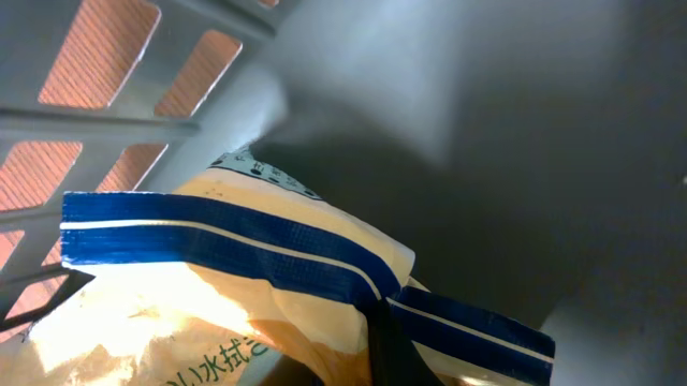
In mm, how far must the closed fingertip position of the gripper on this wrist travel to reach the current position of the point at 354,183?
54

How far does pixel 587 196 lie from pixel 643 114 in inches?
1.09

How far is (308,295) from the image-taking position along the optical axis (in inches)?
3.09

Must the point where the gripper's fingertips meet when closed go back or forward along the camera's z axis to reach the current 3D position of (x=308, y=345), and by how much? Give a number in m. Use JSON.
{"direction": "back", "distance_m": 0.021}

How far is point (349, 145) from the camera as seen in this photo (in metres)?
0.132

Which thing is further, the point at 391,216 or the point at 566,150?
the point at 391,216

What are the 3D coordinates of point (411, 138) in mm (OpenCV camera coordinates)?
(23, -20, 124)

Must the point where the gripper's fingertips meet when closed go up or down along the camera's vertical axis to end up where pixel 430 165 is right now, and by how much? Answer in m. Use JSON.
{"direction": "up", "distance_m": 0.044}

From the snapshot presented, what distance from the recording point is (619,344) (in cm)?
11.4

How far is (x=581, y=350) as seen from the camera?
4.65 inches

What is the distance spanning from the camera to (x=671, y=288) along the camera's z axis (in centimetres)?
10.6

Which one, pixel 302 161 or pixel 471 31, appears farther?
pixel 302 161

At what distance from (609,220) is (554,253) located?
1.9 centimetres

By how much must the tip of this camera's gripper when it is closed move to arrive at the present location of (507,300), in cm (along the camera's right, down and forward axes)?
(5.8, 0.4, 2.8)

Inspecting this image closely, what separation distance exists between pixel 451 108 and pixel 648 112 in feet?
0.182

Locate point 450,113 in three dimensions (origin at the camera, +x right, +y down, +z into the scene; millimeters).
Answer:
(35, -27, 118)

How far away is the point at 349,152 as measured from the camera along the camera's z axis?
132mm

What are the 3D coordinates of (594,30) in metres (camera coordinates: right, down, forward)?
(0.072, -0.048, 0.101)

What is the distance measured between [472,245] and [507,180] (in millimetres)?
25

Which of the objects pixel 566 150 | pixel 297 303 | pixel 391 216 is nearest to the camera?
pixel 297 303

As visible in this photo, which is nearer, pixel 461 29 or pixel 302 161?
pixel 461 29

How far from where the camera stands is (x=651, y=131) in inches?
3.97

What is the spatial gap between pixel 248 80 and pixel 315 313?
0.101 m

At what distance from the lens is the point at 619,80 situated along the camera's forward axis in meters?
0.101

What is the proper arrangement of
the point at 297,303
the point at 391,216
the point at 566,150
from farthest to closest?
the point at 391,216, the point at 566,150, the point at 297,303

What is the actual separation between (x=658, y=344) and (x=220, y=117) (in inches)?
6.97

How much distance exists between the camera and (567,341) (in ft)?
0.391
